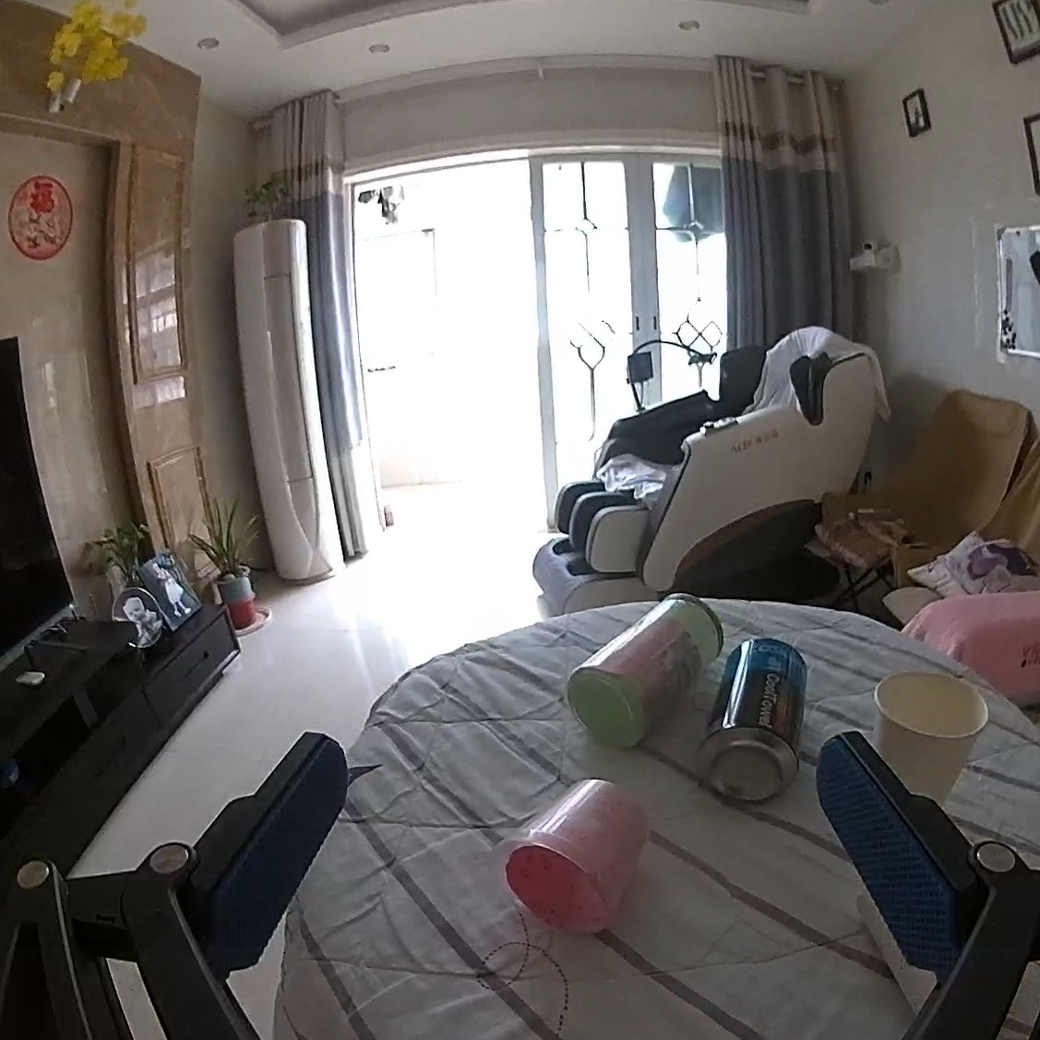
| grip width for the pink-and-green canister at x=644, y=672 | 2.4 inches |
| depth order the striped cloth at x=684, y=999 vs the blue can at x=755, y=718 - farther | the blue can |
| d(the striped cloth at x=684, y=999, the pink cup at x=579, y=854) | 3.6 inches |
| farther one between the pink cup at x=579, y=854 and the pink-and-green canister at x=644, y=672 | the pink-and-green canister |
